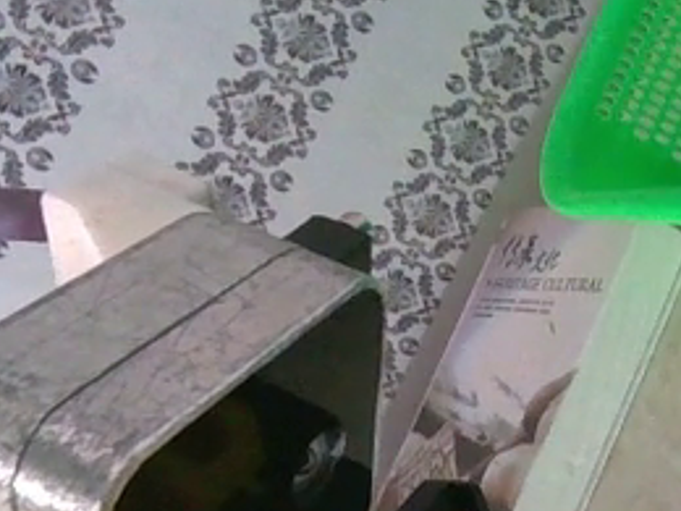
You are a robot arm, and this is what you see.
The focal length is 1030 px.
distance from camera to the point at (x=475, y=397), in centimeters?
That's 60.9 cm.
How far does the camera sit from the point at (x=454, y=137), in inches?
Estimated at 29.3 in.
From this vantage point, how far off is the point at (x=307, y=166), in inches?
It's about 28.2 in away.
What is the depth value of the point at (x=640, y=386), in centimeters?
The point at (x=640, y=386) sits about 53.0 cm away.
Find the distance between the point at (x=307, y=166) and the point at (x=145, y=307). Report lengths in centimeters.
About 61.8 cm, straight-line.
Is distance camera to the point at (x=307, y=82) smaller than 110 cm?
yes
